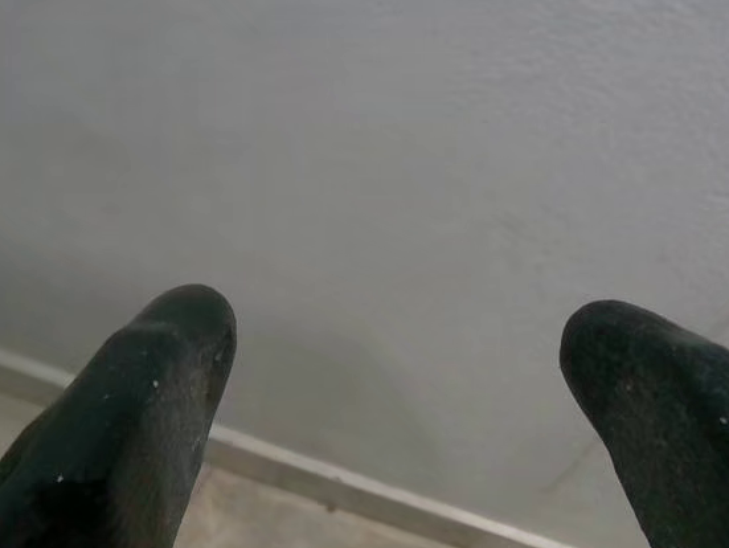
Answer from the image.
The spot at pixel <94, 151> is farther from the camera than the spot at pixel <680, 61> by 12.3 centimetres.
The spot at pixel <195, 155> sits 39.6 centimetres from the camera.
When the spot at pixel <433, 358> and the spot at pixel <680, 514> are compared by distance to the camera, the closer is the spot at pixel <680, 514>.
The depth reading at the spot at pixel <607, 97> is 31.0 centimetres.
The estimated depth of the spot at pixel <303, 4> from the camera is 30.7 centimetres.
